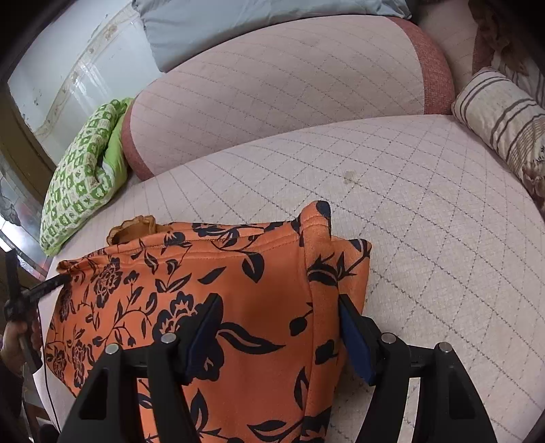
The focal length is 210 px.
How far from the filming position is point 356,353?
78 mm

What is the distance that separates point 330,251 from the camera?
125 mm

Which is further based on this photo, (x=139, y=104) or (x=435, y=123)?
(x=139, y=104)

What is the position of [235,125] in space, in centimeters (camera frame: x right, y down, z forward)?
(-7.2, -20.9, 34.4)

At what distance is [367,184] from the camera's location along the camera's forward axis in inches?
7.51

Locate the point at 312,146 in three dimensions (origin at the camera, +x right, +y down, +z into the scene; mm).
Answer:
(52, -126, 267)

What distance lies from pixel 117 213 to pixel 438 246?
54.3 cm

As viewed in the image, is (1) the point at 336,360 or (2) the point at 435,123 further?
(2) the point at 435,123

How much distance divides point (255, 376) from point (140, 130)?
0.534m

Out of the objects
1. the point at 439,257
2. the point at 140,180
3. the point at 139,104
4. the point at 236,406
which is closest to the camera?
the point at 236,406

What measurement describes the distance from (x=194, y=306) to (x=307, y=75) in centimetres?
36.1

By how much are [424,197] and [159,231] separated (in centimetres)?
29.5

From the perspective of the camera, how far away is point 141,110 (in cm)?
35.7

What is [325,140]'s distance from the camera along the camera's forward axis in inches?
10.49

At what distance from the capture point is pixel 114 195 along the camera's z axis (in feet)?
1.476

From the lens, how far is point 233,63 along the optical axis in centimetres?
27.6

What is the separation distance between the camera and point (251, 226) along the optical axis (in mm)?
185
